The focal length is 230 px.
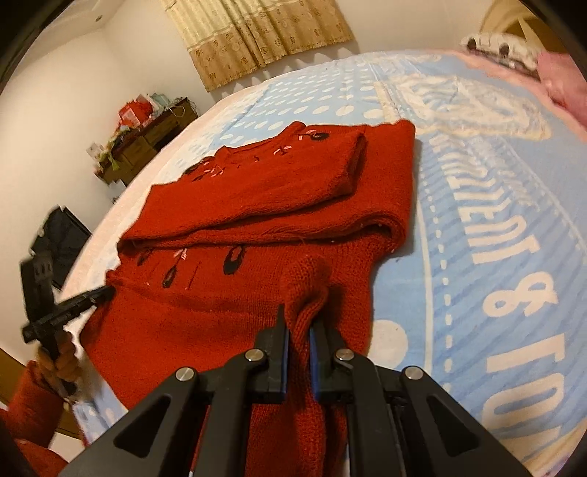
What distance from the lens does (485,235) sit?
9.9 cm

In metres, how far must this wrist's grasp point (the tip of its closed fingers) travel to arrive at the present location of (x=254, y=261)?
0.053

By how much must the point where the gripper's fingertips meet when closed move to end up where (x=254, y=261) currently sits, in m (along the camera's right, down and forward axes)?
(-0.030, -0.030, 0.031)

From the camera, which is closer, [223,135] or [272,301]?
[272,301]

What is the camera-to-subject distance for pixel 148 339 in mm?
147

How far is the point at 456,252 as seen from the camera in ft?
0.341

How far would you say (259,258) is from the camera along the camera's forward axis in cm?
15.9

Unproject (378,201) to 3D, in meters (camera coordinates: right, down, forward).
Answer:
(0.052, -0.032, 0.131)

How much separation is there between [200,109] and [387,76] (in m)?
2.442

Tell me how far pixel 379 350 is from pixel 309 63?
2264 millimetres

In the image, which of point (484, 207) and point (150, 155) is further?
point (150, 155)

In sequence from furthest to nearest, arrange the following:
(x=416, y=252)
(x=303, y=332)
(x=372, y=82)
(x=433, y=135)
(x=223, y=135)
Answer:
(x=223, y=135) > (x=372, y=82) > (x=433, y=135) > (x=416, y=252) > (x=303, y=332)

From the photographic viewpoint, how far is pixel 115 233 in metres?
0.402

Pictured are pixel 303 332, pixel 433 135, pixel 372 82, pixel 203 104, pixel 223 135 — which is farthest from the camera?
pixel 203 104

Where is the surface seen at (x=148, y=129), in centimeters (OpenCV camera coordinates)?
(-135.3, -113.1, 152.0)

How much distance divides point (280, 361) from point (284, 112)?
460 millimetres

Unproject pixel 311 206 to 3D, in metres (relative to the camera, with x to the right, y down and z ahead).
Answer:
(0.011, -0.032, 0.156)

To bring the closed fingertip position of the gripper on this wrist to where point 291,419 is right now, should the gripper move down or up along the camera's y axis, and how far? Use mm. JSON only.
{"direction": "down", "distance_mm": 37}

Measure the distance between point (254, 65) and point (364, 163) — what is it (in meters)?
2.193

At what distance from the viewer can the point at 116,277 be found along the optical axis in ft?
0.733

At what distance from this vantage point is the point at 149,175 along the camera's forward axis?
1.871 feet

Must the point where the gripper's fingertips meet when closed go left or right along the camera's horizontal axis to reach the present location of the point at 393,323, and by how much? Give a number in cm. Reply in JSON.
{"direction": "right", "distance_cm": 4.7}

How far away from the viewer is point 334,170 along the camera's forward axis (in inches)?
6.08

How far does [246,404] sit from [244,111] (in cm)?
68.6

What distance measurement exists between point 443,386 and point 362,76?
0.620 m

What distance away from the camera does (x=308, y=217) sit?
15.0 cm

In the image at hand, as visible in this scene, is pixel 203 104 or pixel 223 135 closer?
pixel 223 135
